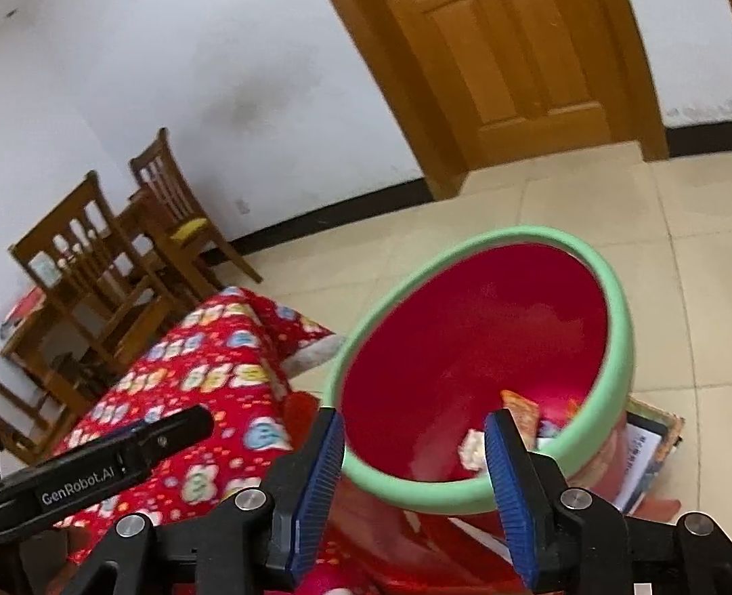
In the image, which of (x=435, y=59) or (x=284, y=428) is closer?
(x=284, y=428)

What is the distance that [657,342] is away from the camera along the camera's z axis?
0.741m

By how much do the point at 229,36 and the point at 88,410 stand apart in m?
1.612

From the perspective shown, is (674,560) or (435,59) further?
(435,59)

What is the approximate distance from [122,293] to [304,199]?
3.451 feet

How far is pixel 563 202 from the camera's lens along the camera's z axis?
4.251 ft

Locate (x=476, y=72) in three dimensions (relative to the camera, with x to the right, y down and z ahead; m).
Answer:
(0.419, -0.914, 1.479)

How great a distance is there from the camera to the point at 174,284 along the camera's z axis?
5.376 feet

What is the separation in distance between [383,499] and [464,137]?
1733 millimetres

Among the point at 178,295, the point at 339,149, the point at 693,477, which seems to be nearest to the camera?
the point at 693,477

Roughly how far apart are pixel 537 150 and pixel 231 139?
1473mm

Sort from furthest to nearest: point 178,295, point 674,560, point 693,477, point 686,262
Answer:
point 178,295 > point 686,262 > point 693,477 > point 674,560

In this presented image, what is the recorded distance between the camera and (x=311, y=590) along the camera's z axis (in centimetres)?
17.5

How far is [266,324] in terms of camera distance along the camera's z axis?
61.6 cm

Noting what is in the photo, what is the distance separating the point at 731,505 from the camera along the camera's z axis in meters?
0.421

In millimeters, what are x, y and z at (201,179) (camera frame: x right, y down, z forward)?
(-980, -687, 2272)

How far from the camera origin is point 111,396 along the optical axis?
0.537 m

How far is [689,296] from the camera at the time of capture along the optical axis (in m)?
0.765

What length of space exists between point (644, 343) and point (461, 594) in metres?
0.739

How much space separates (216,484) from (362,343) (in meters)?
0.182

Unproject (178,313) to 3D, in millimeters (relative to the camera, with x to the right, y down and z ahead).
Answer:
(-723, 55, 1498)

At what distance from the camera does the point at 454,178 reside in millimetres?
1734
